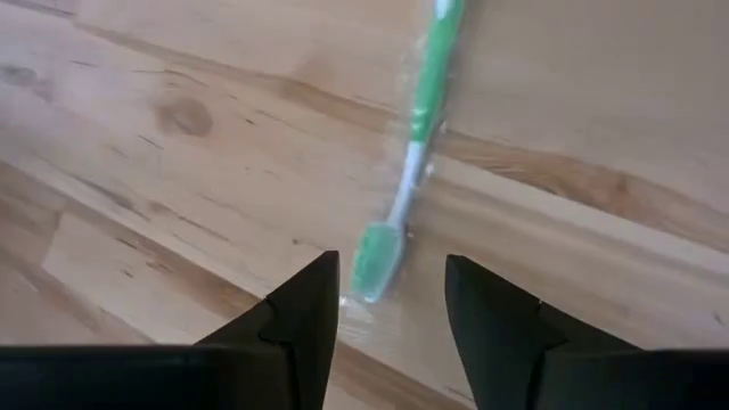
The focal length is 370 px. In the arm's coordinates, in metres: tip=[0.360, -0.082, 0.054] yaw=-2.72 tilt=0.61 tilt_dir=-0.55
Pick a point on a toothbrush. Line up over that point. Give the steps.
Toothbrush: at (378, 257)
Going straight down, the gripper lands at: (432, 269)
Gap right in the picture ≈ -0.021 m
Gap up in the picture ≈ 0.005 m
Picture right, in the arm's axes = (cos(yaw), sin(yaw)) = (cos(-2.72), sin(-2.72)) = (-0.912, -0.409)
Picture up, in the arm's axes = (-sin(yaw), cos(yaw)) = (0.409, -0.912)
Move = gap right * picture right + gap up * picture up = -0.021 * (-0.912, -0.409) + 0.005 * (0.409, -0.912) = (0.021, 0.004) m
New position = tip + move = (0.360, -0.082) + (0.021, 0.004) = (0.381, -0.078) m
Length of the move = sqrt(0.021^2 + 0.004^2) = 0.021 m
Lined up before the move (within 0.02 m)? 0.021 >= 0.02, so no
